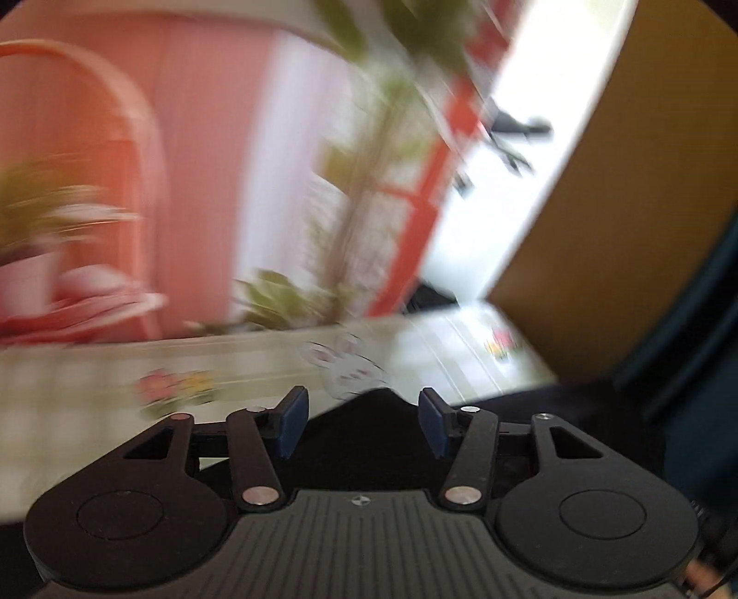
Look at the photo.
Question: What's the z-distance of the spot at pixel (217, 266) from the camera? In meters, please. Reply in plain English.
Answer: The camera sees the spot at pixel (217, 266) at a depth of 0.424 metres.

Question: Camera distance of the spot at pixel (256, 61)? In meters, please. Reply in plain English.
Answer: The distance between the lens and the spot at pixel (256, 61) is 0.263 metres.

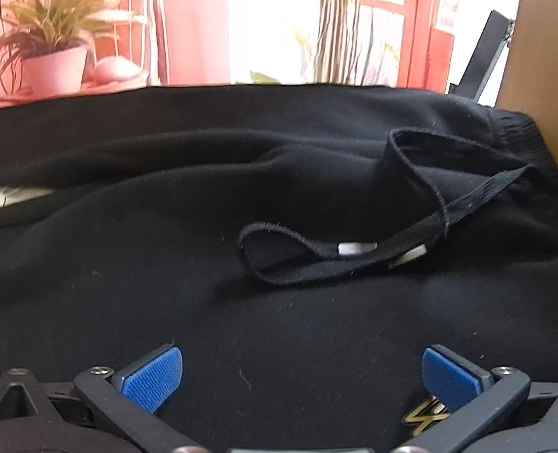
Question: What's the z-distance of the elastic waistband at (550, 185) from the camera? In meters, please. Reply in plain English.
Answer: The camera sees the elastic waistband at (550, 185) at a depth of 0.228 metres.

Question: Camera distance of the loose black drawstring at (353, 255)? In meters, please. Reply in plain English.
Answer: The distance between the lens and the loose black drawstring at (353, 255) is 0.203 metres.

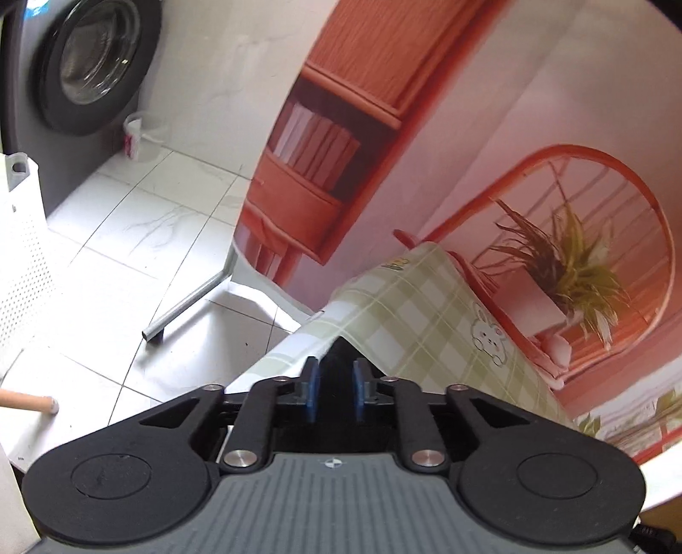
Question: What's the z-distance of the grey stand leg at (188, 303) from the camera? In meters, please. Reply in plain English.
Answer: The camera sees the grey stand leg at (188, 303) at a depth of 0.679 metres.

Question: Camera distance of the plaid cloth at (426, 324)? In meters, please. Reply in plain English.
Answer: The distance between the lens and the plaid cloth at (426, 324) is 0.327 metres.

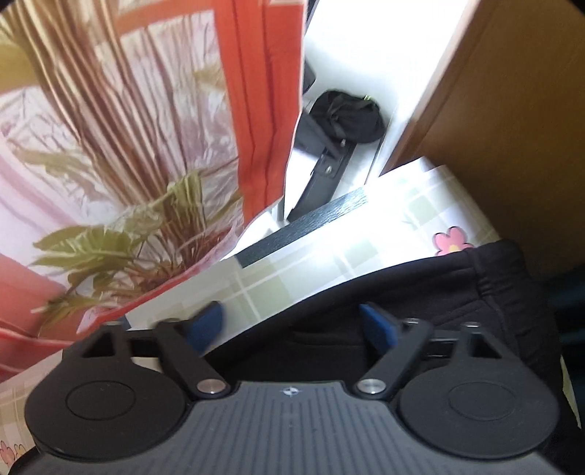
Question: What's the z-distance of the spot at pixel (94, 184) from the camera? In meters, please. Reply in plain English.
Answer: The camera sees the spot at pixel (94, 184) at a depth of 0.200 metres.

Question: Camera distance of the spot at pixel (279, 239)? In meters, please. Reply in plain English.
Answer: The distance between the lens and the spot at pixel (279, 239) is 0.185 metres.

